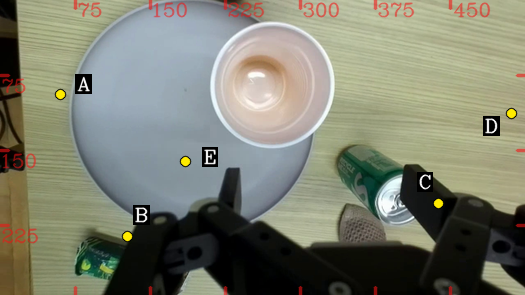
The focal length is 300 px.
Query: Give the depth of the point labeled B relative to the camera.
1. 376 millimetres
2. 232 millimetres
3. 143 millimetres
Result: 1
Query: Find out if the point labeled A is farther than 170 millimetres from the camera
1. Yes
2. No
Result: 1
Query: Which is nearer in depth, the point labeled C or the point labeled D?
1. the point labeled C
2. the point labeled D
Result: 1
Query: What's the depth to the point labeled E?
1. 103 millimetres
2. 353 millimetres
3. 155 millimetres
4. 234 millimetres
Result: 2
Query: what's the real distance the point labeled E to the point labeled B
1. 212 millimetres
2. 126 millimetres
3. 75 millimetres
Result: 2
